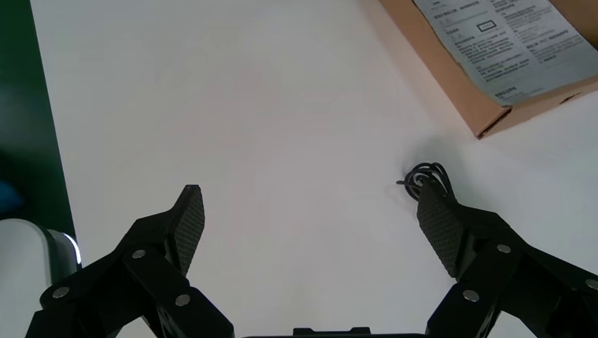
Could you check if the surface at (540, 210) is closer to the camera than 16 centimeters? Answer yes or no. no
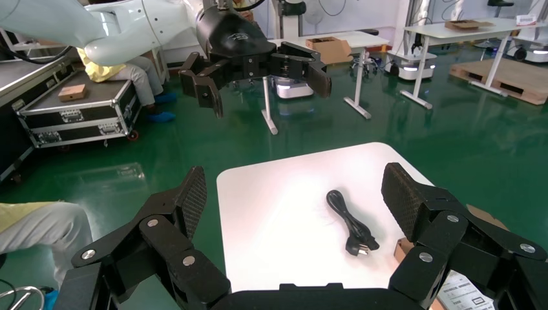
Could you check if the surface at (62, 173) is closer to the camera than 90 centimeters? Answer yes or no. no
